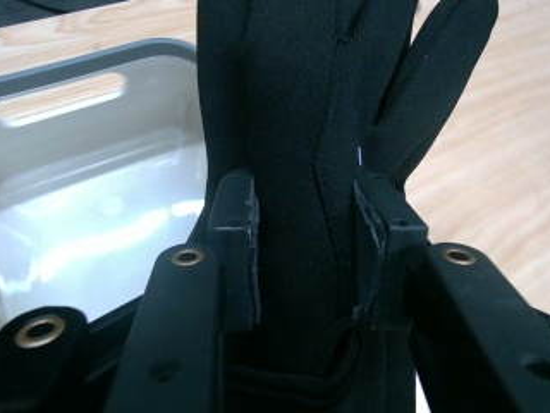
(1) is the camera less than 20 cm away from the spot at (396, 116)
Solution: yes
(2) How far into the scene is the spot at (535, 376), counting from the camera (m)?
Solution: ~0.047 m
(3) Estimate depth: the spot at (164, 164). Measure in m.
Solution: ~0.307 m
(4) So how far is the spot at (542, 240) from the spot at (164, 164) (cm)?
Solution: ~34.0 cm
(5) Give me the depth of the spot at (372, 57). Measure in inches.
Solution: ~3.8 in
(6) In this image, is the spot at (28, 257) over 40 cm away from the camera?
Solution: no
